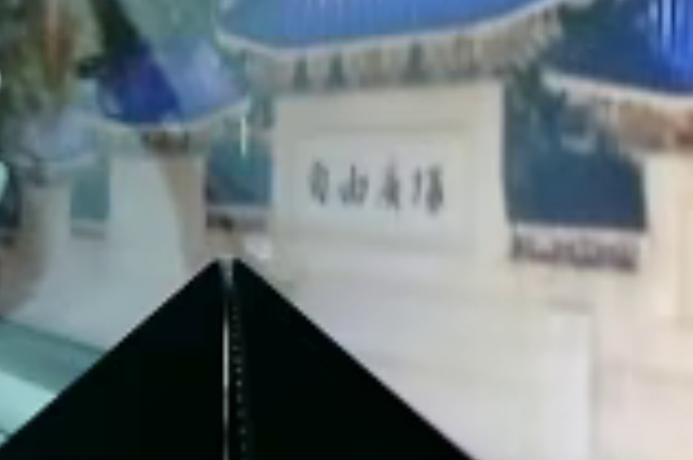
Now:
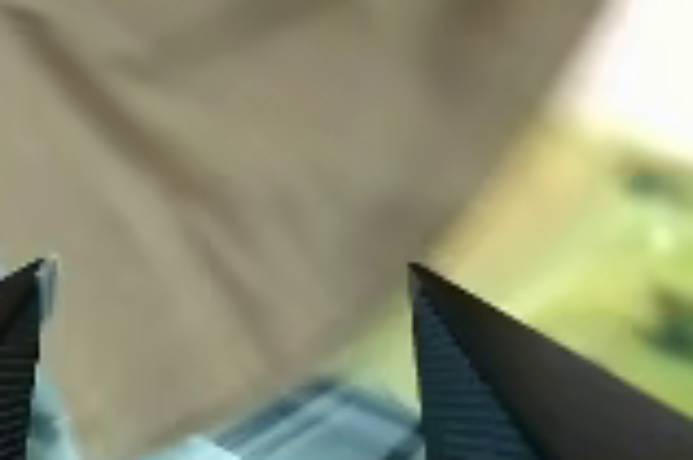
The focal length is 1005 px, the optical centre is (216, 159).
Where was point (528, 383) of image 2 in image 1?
on the gripper
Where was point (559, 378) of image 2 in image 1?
on the gripper
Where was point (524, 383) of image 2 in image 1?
on the gripper
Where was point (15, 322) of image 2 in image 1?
on the gripper
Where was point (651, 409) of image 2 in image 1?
on the gripper
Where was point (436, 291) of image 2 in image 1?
on the gripper
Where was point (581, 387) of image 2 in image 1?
on the gripper
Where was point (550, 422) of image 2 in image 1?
on the gripper
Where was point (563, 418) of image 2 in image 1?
on the gripper
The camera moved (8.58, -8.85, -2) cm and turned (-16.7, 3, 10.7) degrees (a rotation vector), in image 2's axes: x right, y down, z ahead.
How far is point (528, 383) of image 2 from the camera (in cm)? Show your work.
Same point in image 1: it moves with the camera, so can't triangulate
Depth by eye ≈ 14.4 cm
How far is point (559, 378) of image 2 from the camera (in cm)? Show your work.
Same point in image 1: it moves with the camera, so can't triangulate
Depth by eye ≈ 14.5 cm
